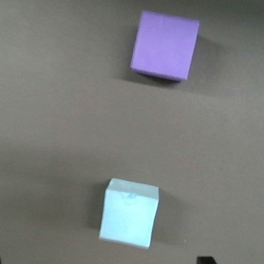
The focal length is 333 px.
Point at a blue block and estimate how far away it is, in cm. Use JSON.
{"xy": [129, 212], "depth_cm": 38.1}
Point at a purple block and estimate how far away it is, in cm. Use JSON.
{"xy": [164, 45], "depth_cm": 34.9}
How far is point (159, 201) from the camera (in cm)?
43.3
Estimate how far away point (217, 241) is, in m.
0.43
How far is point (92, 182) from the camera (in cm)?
43.9
